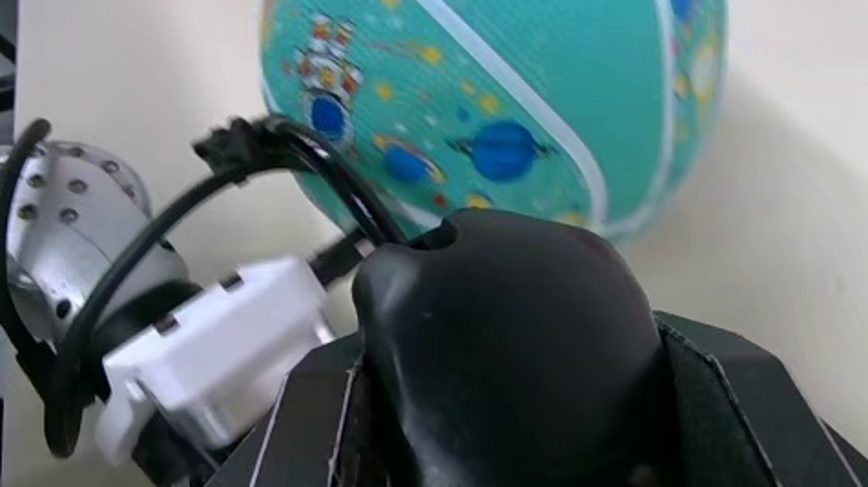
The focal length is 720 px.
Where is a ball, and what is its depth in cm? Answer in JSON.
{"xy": [500, 37], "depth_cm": 19.9}
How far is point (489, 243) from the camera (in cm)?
8.9
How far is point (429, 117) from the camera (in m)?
0.209
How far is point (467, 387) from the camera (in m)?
0.078
